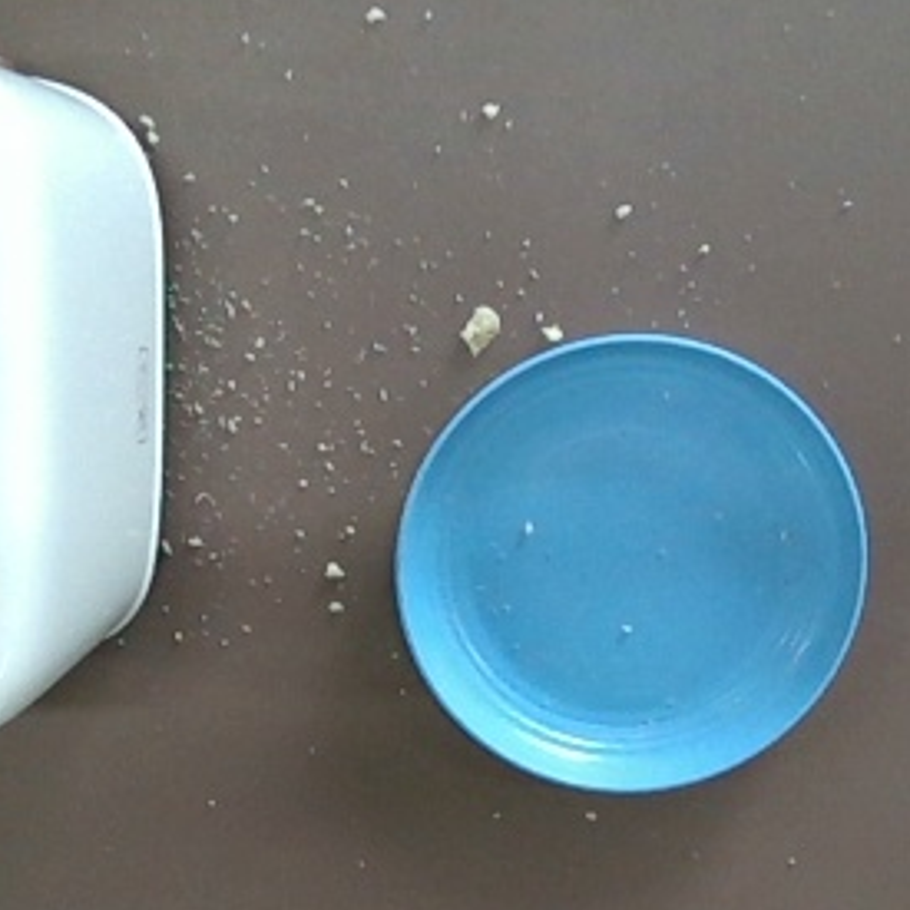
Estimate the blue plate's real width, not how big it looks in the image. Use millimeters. Approx. 196 millimeters.
